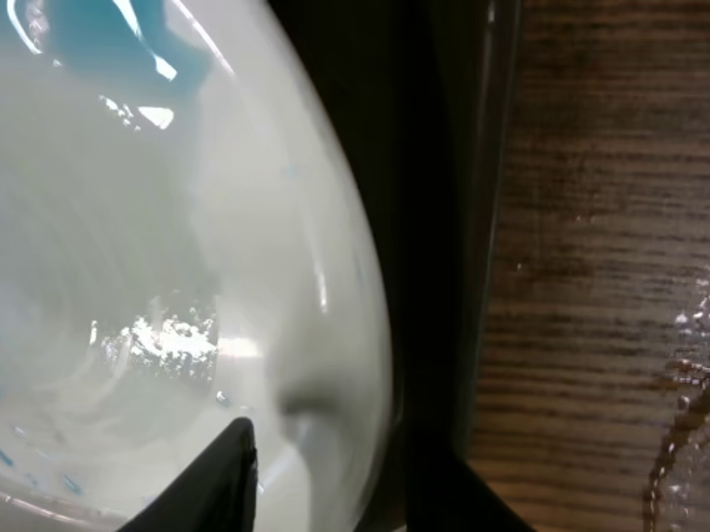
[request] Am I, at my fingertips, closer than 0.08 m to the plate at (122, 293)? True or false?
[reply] true
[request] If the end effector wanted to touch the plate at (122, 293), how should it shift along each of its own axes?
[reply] left by 0.046 m, up by 0.021 m, forward by 0.021 m
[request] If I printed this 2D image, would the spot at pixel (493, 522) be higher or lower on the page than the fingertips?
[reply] lower
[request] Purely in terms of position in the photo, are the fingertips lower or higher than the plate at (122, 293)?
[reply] lower
